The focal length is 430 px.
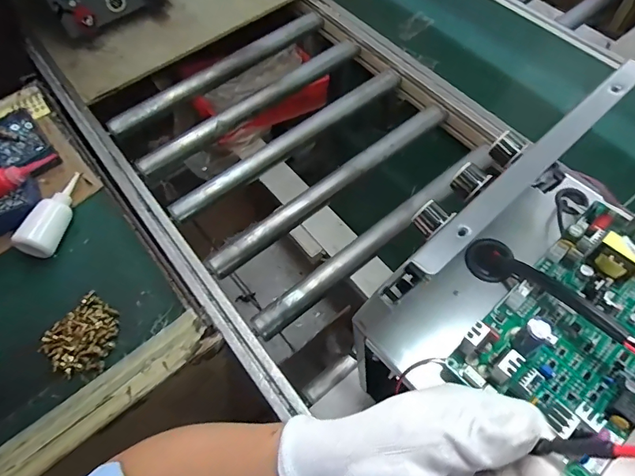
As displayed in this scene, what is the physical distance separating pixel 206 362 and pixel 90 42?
0.896m

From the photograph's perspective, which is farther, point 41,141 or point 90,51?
point 90,51

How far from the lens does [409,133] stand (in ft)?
2.962

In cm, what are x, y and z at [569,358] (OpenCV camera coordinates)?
(18.6, 8.9, 30.3)

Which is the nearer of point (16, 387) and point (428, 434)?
point (428, 434)

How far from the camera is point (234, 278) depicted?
1.386 m

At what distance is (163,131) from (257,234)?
0.492 m

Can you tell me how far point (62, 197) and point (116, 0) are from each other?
1.865 ft

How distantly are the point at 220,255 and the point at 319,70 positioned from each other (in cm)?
54.1

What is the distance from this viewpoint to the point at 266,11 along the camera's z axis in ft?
3.785

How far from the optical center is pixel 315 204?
0.847 meters

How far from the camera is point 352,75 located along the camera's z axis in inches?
68.06

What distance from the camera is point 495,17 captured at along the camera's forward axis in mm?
1067

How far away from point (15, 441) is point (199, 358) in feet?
0.905

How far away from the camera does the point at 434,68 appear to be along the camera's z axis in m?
0.964

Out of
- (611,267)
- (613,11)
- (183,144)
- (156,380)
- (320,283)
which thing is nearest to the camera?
(611,267)

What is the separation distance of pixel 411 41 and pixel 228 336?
31.73 inches

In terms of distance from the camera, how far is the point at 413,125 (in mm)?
906

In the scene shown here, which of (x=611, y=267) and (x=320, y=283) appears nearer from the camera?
(x=611, y=267)

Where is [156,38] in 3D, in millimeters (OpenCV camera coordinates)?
(-434, -543, 1192)

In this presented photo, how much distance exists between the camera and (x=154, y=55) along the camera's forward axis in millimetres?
1199

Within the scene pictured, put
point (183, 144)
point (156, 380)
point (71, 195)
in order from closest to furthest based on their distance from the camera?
point (156, 380) < point (71, 195) < point (183, 144)

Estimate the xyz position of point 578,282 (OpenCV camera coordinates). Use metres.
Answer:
(0.208, 0.035, 0.327)
